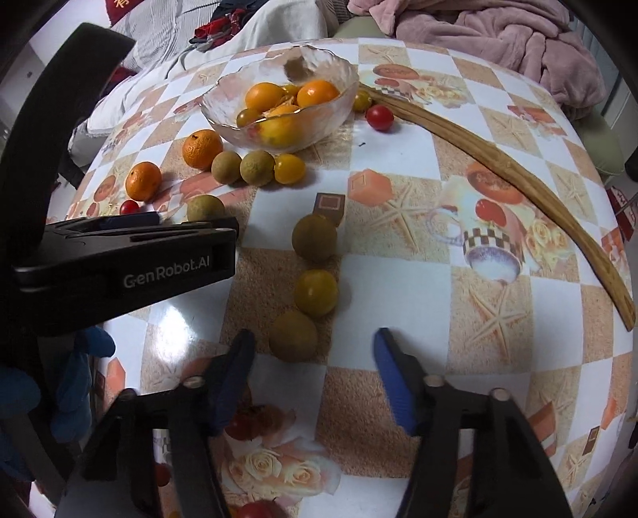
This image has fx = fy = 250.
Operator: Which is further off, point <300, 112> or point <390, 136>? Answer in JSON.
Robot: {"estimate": "point <390, 136>"}
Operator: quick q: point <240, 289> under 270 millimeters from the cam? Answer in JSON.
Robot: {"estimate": true}
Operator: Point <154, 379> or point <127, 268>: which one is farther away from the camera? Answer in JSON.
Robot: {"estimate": "point <154, 379>"}
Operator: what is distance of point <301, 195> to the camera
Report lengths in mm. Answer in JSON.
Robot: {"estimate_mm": 160}
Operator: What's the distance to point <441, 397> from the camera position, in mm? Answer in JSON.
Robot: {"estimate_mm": 65}
